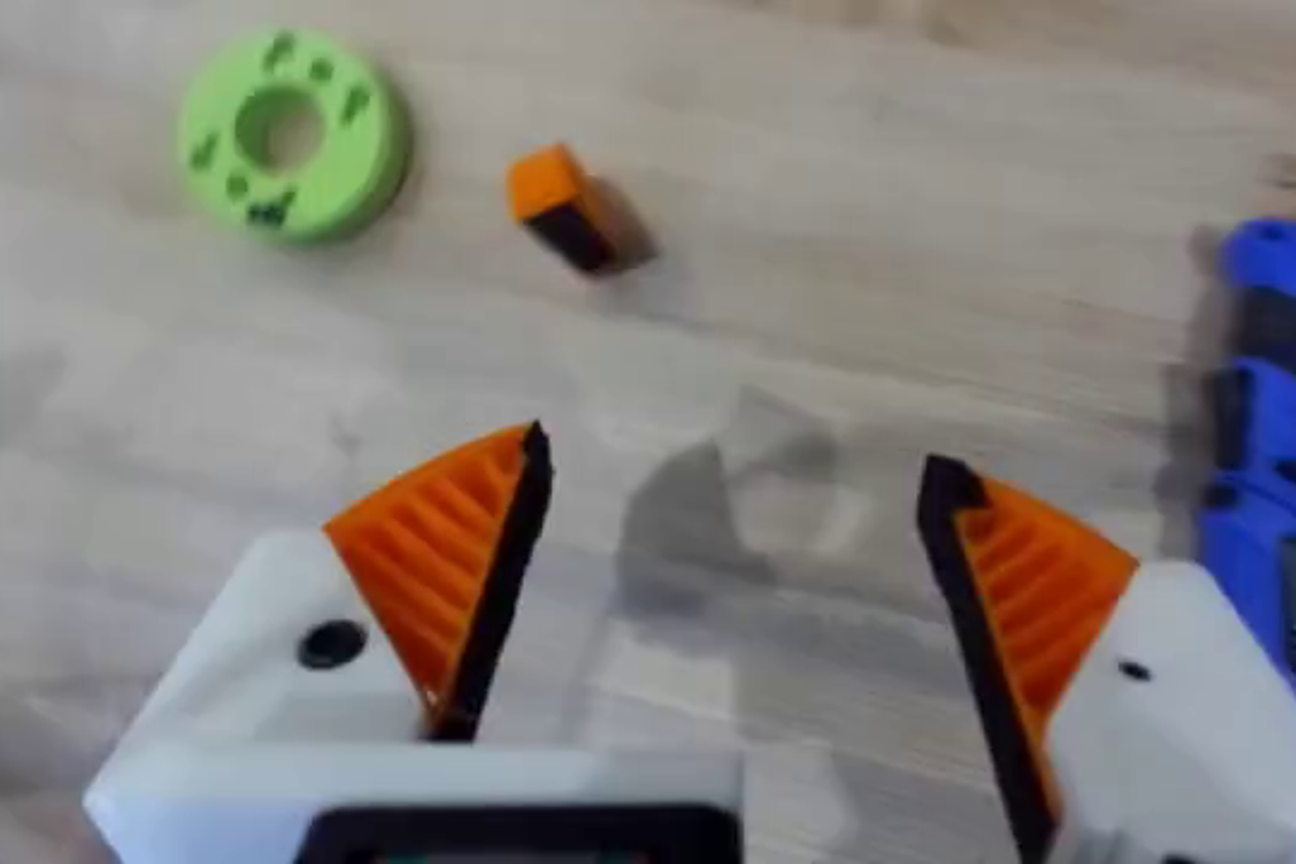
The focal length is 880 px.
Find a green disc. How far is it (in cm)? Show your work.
Pixel: (286, 75)
Endpoints: (199, 78), (387, 203)
Apparent span = sqrt((387 - 199)^2 + (203 - 78)^2) = 226 px
Physical span ≈ 9.0 cm
Depth = focal length * physical span / apparent span = 880 * 9.0 / 226 = 35.0 cm
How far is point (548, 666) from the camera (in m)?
0.344
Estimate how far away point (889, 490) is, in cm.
33.9
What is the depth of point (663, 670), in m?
0.341
